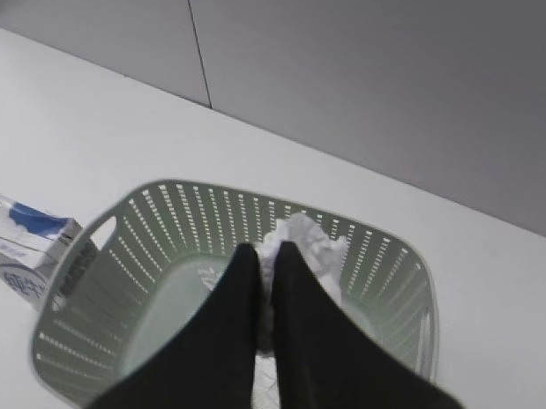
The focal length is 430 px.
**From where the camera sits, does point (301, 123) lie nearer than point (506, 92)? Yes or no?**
No

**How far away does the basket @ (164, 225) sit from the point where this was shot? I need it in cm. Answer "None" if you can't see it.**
34

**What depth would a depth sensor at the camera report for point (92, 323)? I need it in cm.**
29

